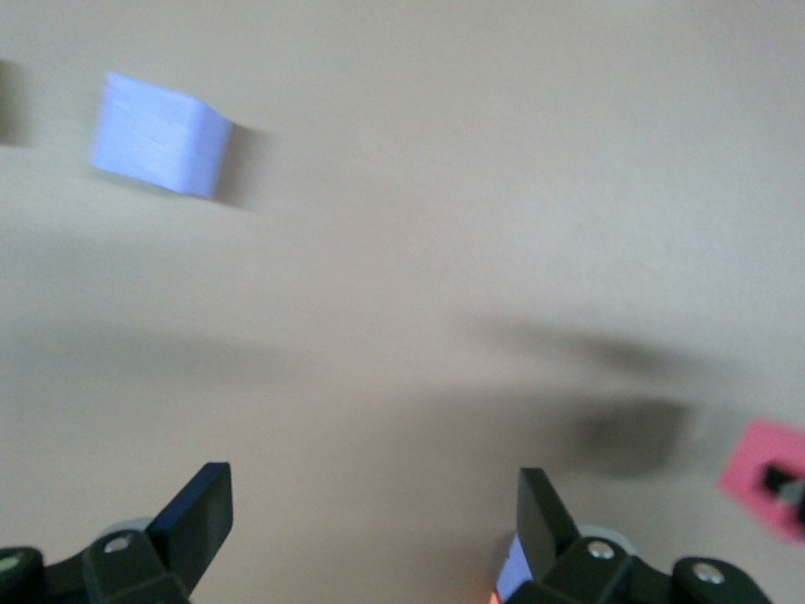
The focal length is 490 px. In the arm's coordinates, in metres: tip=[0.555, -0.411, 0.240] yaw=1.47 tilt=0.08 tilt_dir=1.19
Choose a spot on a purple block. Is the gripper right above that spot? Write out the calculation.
Purple block: at (157, 137)
Spot straight below the gripper: (372, 349)
Gap right in the picture ≈ -0.139 m
Gap up in the picture ≈ 0.158 m
Picture right, in the arm's axes = (cos(yaw), sin(yaw)) = (cos(1.47), sin(1.47)) = (0.101, 0.995)
Picture up, in the arm's axes = (-sin(yaw), cos(yaw)) = (-0.995, 0.101)
Move = gap right · picture right + gap up · picture up = -0.139 · (0.101, 0.995) + 0.158 · (-0.995, 0.101) = (-0.171, -0.122) m
Target = tip + move = (0.555, -0.411) + (-0.171, -0.122) = (0.384, -0.533) m
Length of the move = √((-0.171)² + (-0.122)²) = 0.210 m
Lined up (within 0.02 m)? 0.210 ≥ 0.02, so no
